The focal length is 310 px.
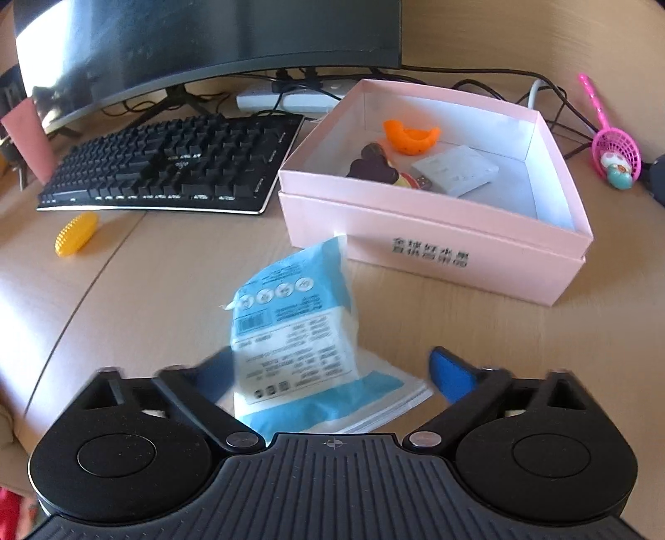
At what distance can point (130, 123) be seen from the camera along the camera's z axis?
40.9 centimetres

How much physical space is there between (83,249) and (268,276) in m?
0.260

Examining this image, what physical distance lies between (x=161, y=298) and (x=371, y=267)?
0.531ft

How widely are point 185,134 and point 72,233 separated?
0.167 m

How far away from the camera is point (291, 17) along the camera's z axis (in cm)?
23.7

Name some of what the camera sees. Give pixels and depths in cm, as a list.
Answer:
- blue-and-white tissue packet (299, 337): 14.2 cm
- orange toy (410, 137): 28.6 cm
- black keyboard (175, 166): 27.5 cm
- open pink box (437, 216): 16.8 cm
- monitor (208, 42): 27.1 cm
- yellow ridged toy (77, 233): 25.3 cm

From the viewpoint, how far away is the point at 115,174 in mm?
289

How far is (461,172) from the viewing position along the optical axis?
0.838 ft

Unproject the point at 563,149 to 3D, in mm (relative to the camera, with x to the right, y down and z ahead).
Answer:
(314, -172, 311)

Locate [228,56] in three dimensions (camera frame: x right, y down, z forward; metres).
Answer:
(-0.120, -0.256, 0.284)

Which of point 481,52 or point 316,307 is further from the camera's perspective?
point 481,52

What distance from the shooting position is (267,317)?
152mm

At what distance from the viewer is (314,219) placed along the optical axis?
0.204m

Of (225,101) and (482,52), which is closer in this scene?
(482,52)

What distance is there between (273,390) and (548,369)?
16.9cm

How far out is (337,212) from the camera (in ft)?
0.631

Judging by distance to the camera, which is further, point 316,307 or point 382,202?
point 382,202

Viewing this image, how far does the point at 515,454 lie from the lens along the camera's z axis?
5.0 cm
